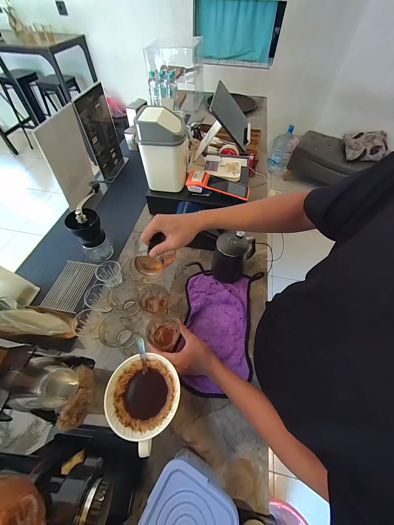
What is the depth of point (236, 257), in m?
0.552
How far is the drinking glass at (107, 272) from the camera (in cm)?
60.5
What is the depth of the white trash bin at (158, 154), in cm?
65.5
